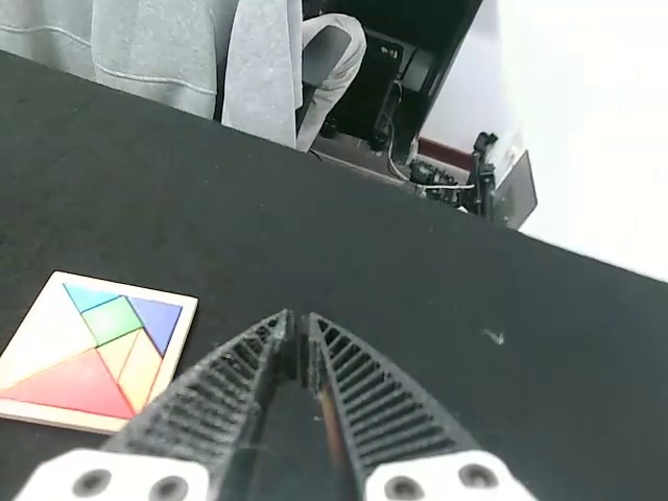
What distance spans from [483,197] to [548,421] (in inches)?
59.45

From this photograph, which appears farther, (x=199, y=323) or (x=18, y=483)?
(x=199, y=323)

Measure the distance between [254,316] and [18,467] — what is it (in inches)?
7.57

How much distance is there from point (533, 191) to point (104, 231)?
1338 mm

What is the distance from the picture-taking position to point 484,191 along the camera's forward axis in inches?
72.13

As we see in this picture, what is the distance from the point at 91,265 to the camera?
1.366 feet

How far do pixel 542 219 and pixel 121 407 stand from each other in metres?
1.33

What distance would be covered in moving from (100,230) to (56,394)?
0.16 metres

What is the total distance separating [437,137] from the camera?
6.820ft

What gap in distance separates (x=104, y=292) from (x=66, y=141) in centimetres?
21.3

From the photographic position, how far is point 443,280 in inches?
19.12

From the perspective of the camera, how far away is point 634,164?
108.7 centimetres

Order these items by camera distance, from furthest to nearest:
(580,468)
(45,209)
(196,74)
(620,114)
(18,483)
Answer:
(620,114) → (196,74) → (45,209) → (580,468) → (18,483)

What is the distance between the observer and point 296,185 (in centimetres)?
53.7

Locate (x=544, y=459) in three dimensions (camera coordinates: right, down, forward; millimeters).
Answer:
(174, 175, 384)

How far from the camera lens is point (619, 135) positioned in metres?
1.16

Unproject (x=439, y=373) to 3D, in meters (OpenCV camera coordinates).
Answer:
(0.098, 0.114, 0.416)

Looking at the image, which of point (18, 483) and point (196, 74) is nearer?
point (18, 483)

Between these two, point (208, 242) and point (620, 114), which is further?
point (620, 114)

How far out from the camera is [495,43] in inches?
68.09

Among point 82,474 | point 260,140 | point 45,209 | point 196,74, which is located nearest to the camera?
point 82,474

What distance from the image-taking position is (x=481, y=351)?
1.444ft

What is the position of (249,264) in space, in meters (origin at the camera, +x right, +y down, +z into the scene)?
(-0.074, 0.020, 0.452)
